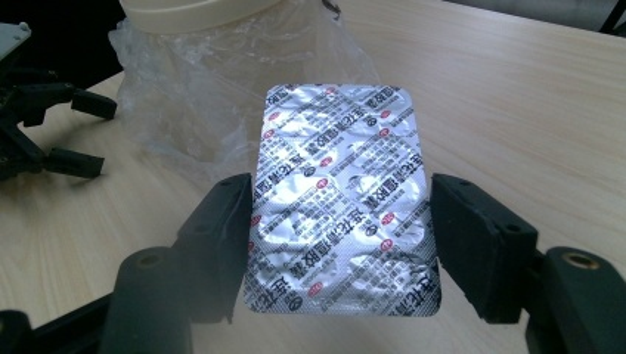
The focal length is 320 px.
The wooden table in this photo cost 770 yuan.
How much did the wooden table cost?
The wooden table cost 770 yuan.
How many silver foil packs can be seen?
One
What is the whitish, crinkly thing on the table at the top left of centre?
A clear plastic bag
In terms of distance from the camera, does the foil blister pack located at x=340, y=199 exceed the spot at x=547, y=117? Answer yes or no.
No
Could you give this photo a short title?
Silver blister pack between gripper fingers
